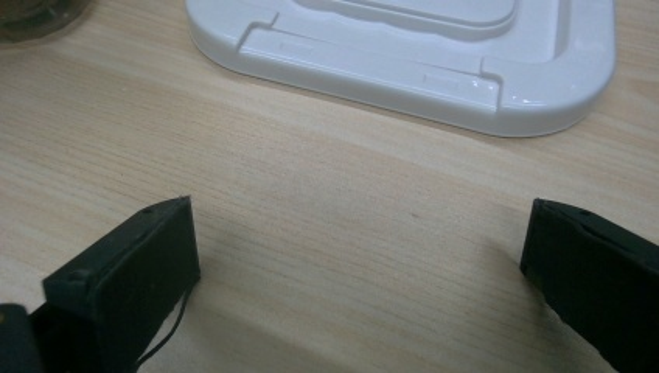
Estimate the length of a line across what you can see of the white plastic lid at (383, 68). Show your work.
Real size ≈ 13.6 cm
Edge pixels: (232, 68), (613, 68)
Size in the image = 613 − 232 = 381 px
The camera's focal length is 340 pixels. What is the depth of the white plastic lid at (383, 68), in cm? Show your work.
Depth = focal length × real size / size in the image = 340 × 13.6 / 381 = 12.1 cm
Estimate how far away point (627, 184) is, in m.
0.109
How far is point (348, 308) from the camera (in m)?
0.091
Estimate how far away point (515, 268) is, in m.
0.096
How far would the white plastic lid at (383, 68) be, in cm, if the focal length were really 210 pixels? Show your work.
Depth = focal length × real size / size in the image = 210 × 13.6 / 381 = 7.5 cm
